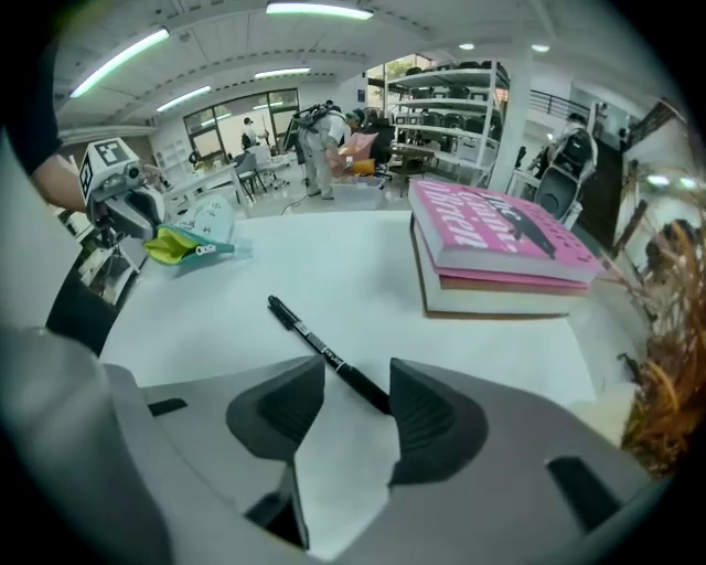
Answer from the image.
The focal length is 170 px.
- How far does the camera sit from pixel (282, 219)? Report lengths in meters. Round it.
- Roughly 0.30 m.
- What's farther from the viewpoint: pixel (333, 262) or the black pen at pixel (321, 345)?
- Pixel (333, 262).
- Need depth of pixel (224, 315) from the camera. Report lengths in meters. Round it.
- Roughly 0.15 m.
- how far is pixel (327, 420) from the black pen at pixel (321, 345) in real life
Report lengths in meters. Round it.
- Roughly 0.06 m.
